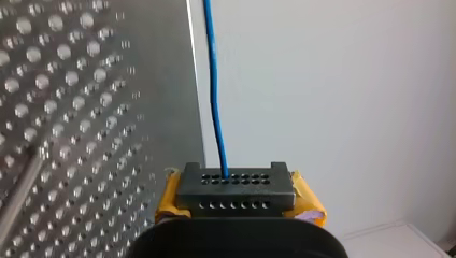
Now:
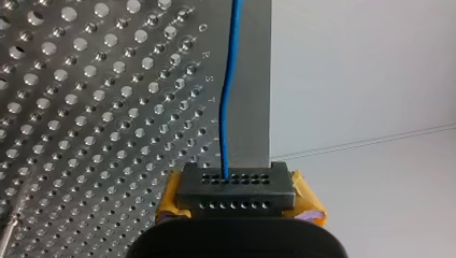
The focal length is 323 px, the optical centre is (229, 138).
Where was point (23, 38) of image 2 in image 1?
out of view
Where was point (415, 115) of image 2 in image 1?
[367, 216]
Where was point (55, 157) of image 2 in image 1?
out of view
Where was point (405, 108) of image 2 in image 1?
[357, 210]
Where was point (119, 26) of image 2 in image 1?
out of view
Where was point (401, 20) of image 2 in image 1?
[341, 143]
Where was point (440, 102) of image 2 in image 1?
[387, 203]
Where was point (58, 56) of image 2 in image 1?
out of view
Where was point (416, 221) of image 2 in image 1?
out of view
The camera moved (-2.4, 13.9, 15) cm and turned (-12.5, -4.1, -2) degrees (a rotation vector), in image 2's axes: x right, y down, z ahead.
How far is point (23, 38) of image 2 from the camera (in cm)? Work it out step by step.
Match in image 1: out of view, so can't triangulate
Estimated depth ≈ 20.7 cm
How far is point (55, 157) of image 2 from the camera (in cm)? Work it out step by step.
Match in image 1: out of view, so can't triangulate
Estimated depth ≈ 27.0 cm
